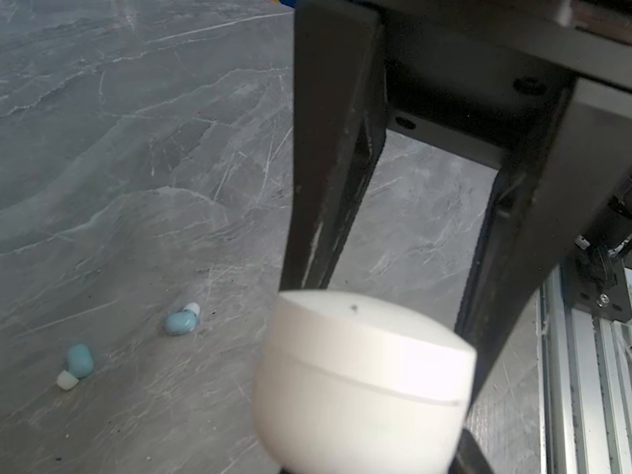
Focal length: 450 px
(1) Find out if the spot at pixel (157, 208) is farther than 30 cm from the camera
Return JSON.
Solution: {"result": true}
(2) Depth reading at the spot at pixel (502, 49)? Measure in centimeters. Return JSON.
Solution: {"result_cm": 9.0}
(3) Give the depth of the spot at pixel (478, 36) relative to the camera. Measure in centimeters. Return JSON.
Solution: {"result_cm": 9.0}
